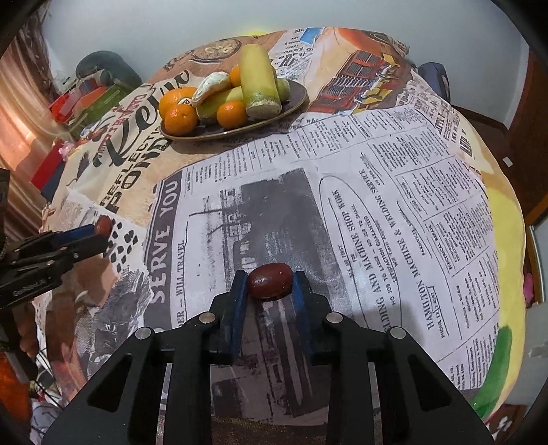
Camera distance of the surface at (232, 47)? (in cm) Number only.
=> 39.4
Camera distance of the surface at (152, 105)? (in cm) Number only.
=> 30.5
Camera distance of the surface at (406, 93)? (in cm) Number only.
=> 19.8
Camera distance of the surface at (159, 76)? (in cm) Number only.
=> 39.8
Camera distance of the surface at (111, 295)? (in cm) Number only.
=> 13.4
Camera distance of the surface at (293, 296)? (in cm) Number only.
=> 11.0
